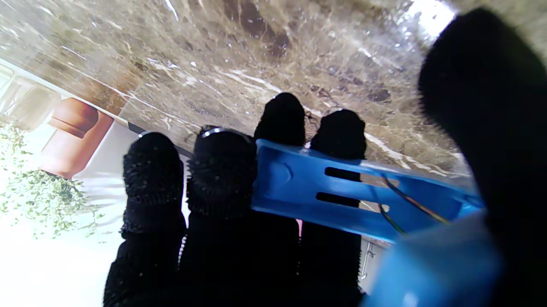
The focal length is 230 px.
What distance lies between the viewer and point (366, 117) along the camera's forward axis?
0.157 meters

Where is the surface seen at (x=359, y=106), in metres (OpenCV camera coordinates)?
(0.060, -0.029, 0.150)

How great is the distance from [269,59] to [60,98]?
22.39 inches

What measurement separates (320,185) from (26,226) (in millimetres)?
622

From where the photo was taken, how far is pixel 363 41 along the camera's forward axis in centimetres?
10.7

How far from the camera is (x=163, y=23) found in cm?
15.1

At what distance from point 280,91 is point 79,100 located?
54.3 cm

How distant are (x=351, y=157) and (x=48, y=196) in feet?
2.012

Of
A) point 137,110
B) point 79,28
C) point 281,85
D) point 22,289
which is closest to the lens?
point 281,85

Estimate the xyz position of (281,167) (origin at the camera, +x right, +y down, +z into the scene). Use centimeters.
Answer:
(0.6, 0.6, 9.4)

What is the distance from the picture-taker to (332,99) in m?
0.154

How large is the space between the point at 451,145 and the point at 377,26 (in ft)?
0.340

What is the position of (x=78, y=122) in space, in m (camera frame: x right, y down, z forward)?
(-0.406, -0.066, 0.504)

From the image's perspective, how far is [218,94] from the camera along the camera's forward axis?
21.2 centimetres

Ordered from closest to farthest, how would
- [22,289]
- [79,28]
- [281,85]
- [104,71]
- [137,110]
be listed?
[281,85] → [79,28] → [104,71] → [137,110] → [22,289]

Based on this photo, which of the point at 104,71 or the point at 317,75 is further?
the point at 104,71

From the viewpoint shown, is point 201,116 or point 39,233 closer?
point 201,116

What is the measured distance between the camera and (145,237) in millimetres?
98

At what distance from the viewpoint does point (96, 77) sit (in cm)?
30.3

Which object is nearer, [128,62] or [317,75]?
[317,75]

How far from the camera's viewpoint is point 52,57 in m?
0.296

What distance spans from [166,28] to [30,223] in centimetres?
54.7

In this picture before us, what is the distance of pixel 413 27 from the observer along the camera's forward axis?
0.092 metres
